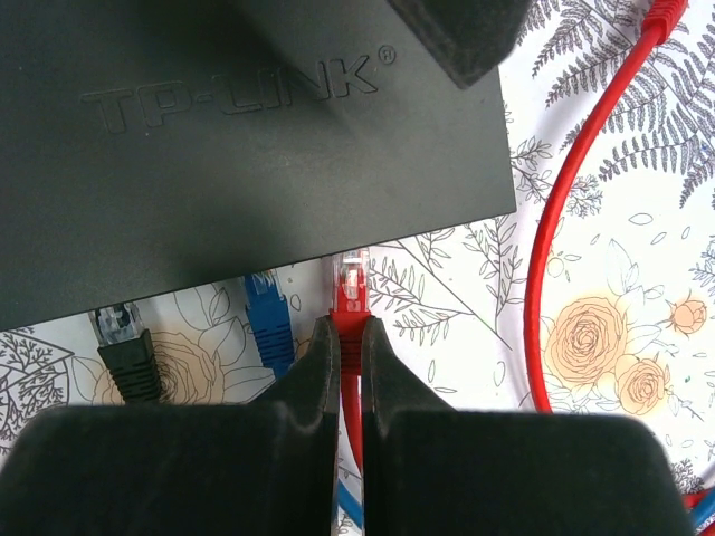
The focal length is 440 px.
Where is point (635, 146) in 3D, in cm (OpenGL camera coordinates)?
(11.6, 5.3, -18.1)

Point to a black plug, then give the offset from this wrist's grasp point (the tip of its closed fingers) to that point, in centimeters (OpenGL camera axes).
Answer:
[129, 353], offset (-6.7, -0.5, 2.0)

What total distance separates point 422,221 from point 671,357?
0.508 feet

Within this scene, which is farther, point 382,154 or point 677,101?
point 677,101

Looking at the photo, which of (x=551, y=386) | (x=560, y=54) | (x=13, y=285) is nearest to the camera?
(x=13, y=285)

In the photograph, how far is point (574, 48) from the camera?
0.168 metres

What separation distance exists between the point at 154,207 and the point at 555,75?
15.2 cm

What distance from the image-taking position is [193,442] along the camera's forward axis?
0.033 meters

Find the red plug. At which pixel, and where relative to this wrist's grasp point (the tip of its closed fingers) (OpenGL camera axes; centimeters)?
(353, 285), offset (0.0, 1.5, 0.9)

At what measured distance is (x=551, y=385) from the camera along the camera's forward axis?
18.8cm

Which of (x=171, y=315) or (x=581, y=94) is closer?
(x=171, y=315)

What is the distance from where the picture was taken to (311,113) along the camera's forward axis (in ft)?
0.394

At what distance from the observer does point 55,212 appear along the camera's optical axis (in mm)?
107

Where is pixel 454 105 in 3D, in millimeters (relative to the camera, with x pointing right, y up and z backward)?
(29, 50, -130)

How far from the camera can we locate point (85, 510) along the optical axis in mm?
30

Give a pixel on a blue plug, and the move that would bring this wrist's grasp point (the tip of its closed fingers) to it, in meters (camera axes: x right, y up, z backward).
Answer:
[265,315], offset (-0.028, 0.006, 0.009)

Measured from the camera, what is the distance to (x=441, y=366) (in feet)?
0.571

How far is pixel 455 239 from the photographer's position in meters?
0.168

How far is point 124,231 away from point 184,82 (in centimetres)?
4.1

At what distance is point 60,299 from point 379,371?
0.083m
